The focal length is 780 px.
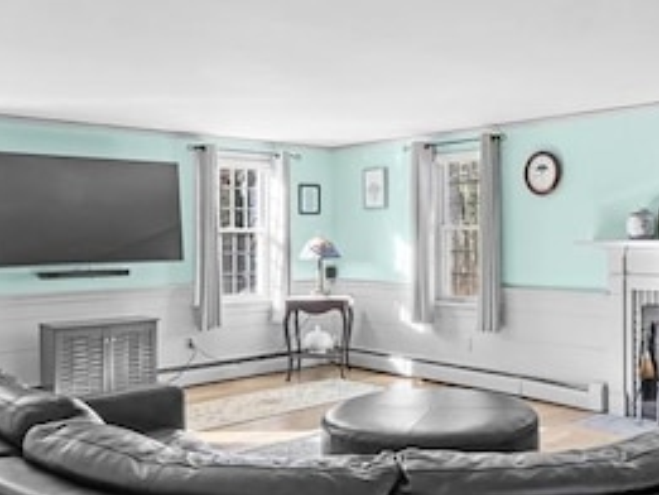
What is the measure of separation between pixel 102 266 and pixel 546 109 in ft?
12.6

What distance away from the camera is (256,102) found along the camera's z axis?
5563mm

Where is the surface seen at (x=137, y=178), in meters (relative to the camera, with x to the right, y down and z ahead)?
(-1.54, -0.58, 6.93)

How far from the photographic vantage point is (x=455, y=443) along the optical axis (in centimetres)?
342

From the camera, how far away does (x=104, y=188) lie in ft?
22.2

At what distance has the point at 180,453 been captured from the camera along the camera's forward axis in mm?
1997

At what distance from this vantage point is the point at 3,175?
6.31m

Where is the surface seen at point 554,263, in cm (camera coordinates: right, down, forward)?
(180, 13, 600)

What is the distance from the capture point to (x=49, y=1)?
3291 mm

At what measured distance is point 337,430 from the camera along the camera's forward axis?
3711mm

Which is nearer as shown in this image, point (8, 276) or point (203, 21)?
point (203, 21)

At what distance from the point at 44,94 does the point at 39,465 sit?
3.74m

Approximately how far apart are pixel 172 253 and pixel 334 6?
427cm

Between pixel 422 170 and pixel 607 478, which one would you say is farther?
pixel 422 170

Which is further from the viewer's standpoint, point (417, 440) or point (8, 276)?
point (8, 276)

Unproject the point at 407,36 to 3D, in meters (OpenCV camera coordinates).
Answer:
(0.38, -0.99, 3.65)

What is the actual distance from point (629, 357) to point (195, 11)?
3.81m

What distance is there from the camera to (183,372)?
23.7 ft

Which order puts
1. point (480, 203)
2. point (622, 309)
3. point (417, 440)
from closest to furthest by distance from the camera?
point (417, 440) < point (622, 309) < point (480, 203)

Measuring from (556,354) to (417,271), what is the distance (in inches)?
61.3

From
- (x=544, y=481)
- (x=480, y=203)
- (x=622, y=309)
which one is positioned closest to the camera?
(x=544, y=481)

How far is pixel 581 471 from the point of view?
67.1 inches

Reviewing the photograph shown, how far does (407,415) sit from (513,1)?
6.64ft
